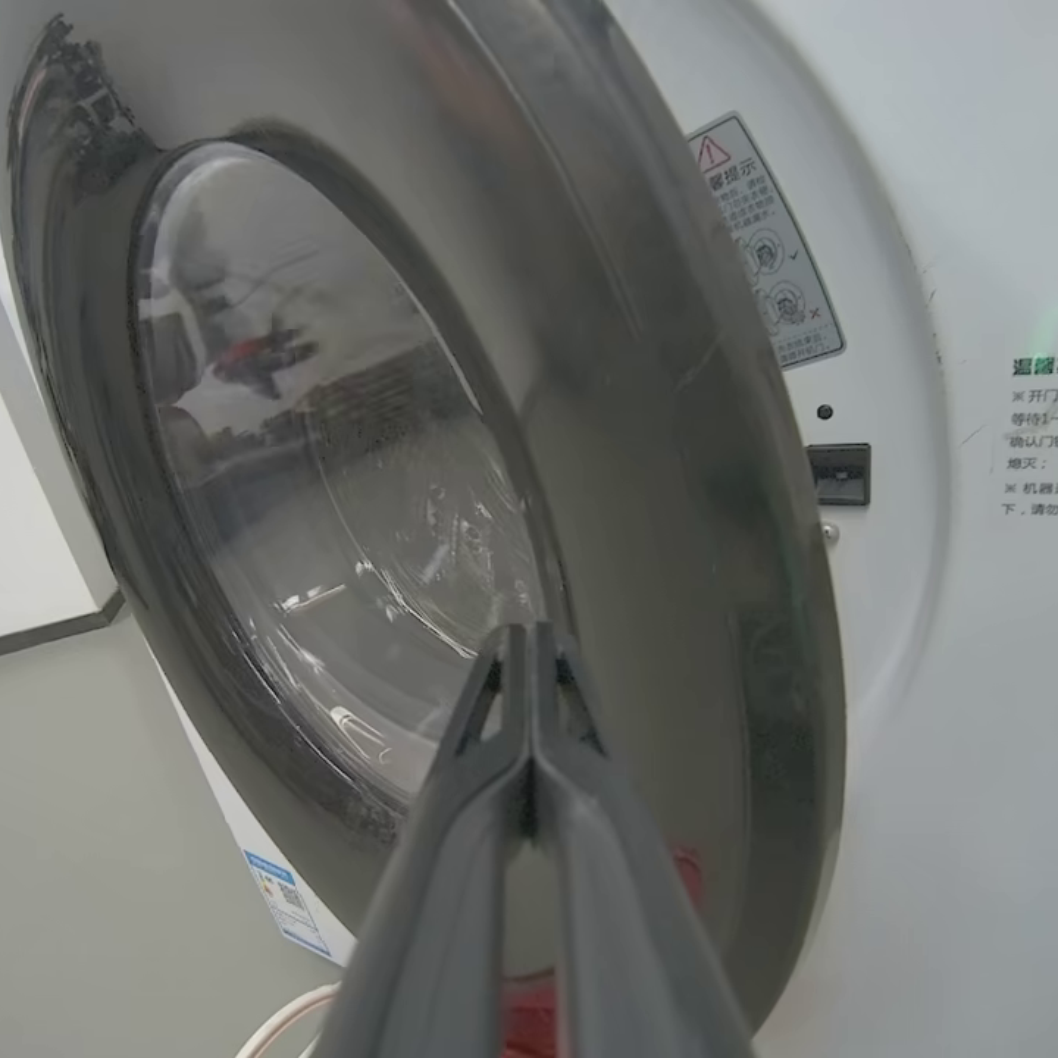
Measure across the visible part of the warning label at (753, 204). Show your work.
Physical span ≈ 8.4 cm
Endpoints: (719, 119), (816, 360)
Apparent span = √((816 - 719)² + (360 - 119)²) = 260 px
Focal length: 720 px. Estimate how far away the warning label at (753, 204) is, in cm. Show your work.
Depth = focal length · physical span / apparent span = 720 · 8.4 / 260 = 23.3 cm
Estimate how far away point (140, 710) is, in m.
1.343
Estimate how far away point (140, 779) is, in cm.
110.8
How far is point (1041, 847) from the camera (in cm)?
25.7
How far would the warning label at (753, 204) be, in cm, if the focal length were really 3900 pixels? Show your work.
Depth = focal length · physical span / apparent span = 3900 · 8.4 / 260 = 126.0 cm
